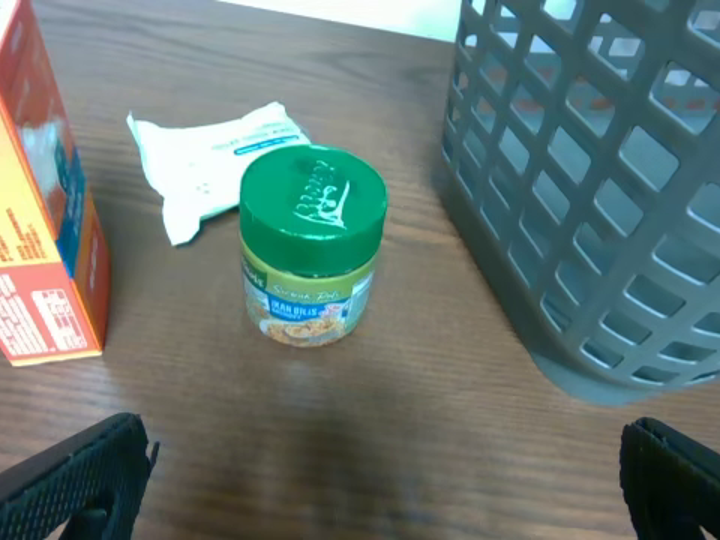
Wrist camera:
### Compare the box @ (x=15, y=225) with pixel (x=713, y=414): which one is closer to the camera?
The box @ (x=15, y=225).

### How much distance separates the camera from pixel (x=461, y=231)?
33.3 cm.

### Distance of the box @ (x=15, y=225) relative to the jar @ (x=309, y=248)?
10.4 cm.

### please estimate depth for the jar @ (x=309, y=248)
20.0 cm.

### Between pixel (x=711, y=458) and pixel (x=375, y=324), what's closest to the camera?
Pixel (x=711, y=458).

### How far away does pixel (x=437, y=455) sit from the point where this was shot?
22.7 cm.

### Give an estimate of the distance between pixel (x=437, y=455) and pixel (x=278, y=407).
7.9 cm.

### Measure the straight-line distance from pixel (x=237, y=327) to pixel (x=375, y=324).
7.5 cm.

